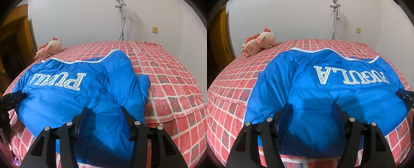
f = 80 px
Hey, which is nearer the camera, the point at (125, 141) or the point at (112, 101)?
point at (125, 141)

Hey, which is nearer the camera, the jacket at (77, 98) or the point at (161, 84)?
jacket at (77, 98)

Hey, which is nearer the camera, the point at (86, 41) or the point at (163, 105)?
point at (163, 105)

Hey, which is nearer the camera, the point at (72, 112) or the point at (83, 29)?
point at (72, 112)

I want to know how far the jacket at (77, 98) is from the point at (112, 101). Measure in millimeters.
60

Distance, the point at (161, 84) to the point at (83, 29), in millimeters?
1247

